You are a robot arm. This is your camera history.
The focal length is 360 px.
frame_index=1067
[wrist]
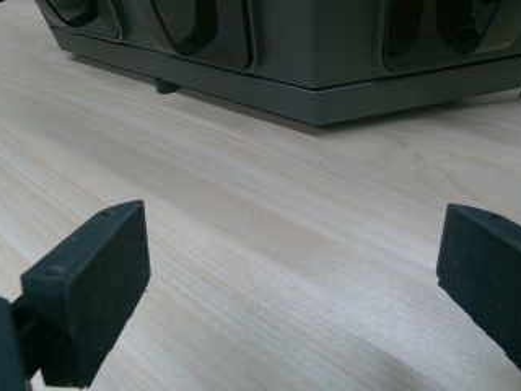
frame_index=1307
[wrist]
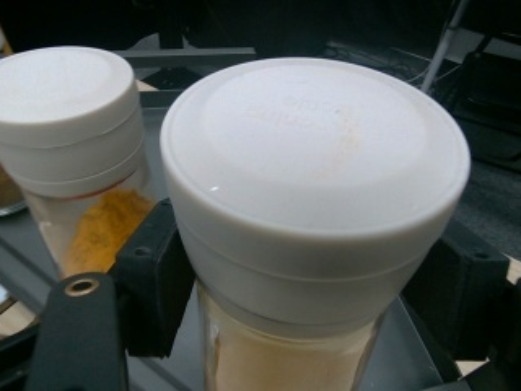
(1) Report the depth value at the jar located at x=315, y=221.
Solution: Somewhere near 2.0 in.
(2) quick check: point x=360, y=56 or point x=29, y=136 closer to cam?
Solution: That's point x=29, y=136.
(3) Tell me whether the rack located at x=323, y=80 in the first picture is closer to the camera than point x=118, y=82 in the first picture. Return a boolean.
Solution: true
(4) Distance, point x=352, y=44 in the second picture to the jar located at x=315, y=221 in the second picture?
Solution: It comes to 94.1 in.
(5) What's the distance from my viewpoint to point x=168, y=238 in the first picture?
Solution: The depth is 5.2 in.
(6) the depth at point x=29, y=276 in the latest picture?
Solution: I'd estimate 8.1 in.
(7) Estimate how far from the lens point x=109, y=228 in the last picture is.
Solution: About 6.0 in.
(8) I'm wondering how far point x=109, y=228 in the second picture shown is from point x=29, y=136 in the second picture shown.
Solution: It comes to 2.1 in.
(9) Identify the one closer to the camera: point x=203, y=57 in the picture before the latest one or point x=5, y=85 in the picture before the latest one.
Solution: That would be point x=203, y=57 in the picture before the latest one.
